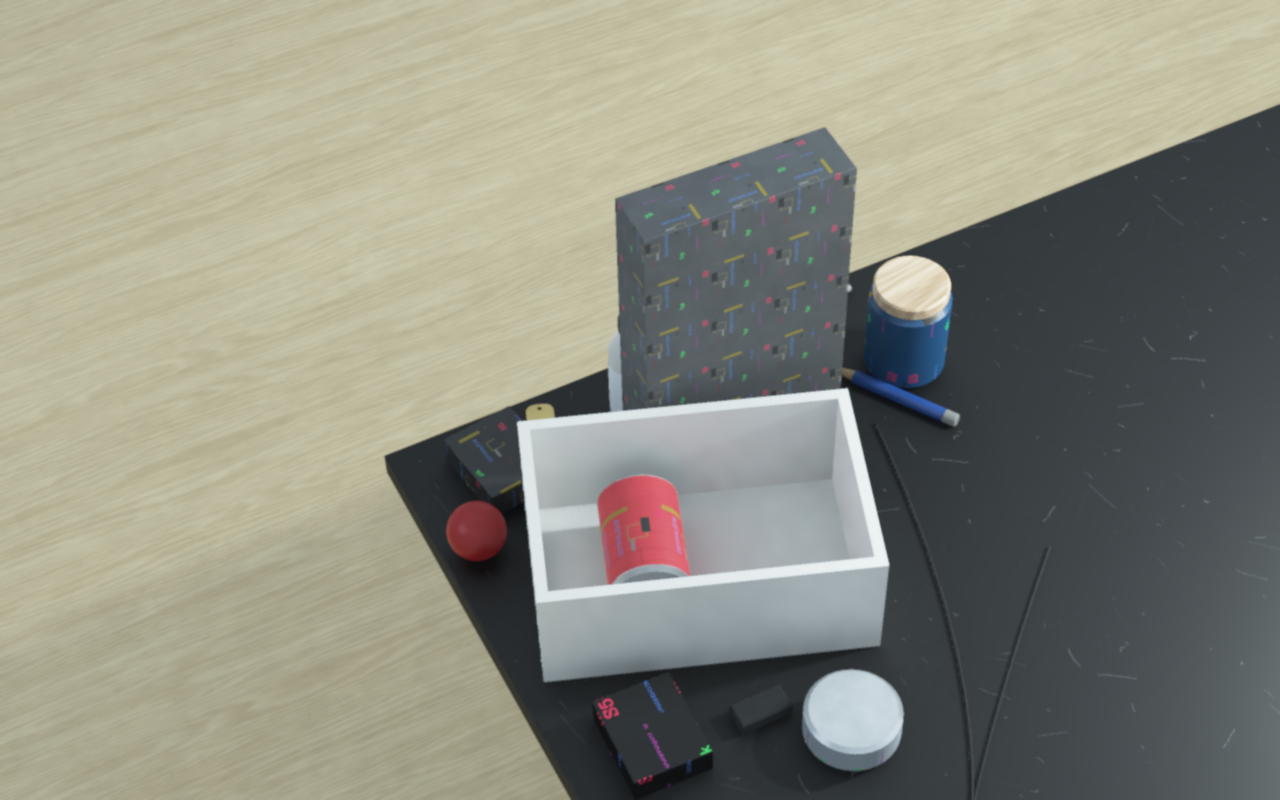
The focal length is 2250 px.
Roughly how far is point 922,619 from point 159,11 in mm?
2193

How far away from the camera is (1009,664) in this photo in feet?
6.496

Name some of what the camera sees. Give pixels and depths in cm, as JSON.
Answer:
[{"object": "can", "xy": [852, 720], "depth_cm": 190.7}, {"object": "box", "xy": [737, 277], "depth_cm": 196.2}]

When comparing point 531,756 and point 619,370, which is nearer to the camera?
point 619,370

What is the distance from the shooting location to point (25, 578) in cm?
298.9

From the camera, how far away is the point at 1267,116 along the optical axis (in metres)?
2.437

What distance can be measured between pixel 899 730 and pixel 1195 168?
2.632 ft

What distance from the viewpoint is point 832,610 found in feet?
6.392

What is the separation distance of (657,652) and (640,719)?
7.1 cm

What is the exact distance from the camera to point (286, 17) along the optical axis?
3.729m

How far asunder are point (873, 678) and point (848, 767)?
0.081 metres

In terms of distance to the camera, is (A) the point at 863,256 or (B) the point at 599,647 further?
(A) the point at 863,256

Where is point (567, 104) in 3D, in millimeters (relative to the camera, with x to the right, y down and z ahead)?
(-115, -470, 3577)

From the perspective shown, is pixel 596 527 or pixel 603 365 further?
pixel 603 365

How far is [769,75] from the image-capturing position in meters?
3.614

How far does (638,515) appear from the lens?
200.1cm

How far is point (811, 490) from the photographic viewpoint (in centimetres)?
211.0

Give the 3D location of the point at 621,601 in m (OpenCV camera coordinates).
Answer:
(-0.016, 0.170, 1.902)
